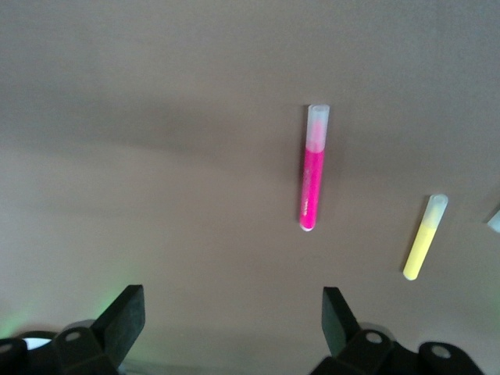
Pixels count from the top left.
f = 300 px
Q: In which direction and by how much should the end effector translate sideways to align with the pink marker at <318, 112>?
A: 0.060 m right
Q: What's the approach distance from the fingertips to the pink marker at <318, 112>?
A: 0.075 m
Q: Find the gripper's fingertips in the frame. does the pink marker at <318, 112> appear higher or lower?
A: higher
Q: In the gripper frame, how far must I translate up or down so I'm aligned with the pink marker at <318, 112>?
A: 0.115 m up
